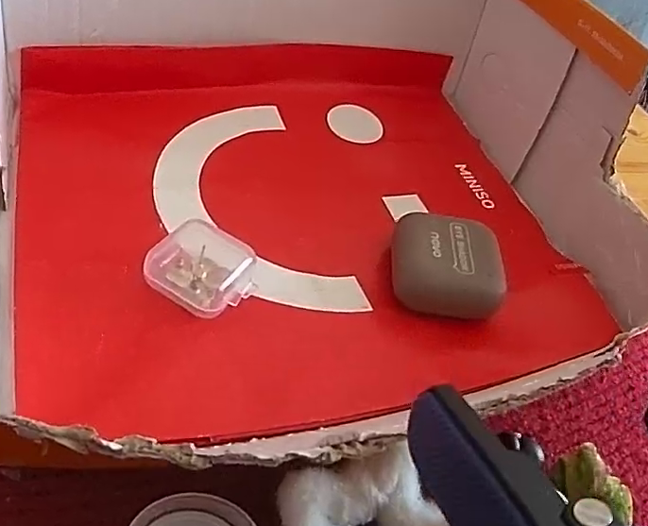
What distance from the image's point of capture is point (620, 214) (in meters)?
0.258

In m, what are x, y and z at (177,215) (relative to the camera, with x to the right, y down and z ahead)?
(-0.061, -0.020, 0.237)

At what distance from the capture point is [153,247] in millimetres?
202

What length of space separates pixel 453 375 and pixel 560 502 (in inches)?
5.49

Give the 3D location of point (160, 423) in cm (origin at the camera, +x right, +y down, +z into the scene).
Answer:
(-4.9, 5.1, 17.0)

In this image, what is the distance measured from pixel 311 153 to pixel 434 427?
207 mm

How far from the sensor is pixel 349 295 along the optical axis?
9.18 inches

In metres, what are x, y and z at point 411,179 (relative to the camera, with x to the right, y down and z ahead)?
(0.047, -0.042, 0.299)

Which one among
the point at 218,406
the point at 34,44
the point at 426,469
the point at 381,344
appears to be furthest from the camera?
the point at 34,44

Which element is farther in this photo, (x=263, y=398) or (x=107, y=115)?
(x=107, y=115)

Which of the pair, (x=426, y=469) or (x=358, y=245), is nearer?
(x=426, y=469)

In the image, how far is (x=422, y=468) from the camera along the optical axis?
0.349 ft

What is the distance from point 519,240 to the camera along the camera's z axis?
0.285m

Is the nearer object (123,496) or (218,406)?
(123,496)

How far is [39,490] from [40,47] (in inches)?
8.25

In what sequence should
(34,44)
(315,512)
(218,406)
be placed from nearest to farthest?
1. (315,512)
2. (218,406)
3. (34,44)

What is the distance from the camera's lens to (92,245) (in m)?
0.212

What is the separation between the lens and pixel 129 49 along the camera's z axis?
266 millimetres

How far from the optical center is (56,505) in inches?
5.90

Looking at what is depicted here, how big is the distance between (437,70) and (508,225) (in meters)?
0.118

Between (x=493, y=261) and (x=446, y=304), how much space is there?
30 mm

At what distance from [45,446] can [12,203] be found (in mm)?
132

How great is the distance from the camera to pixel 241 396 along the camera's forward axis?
0.187m
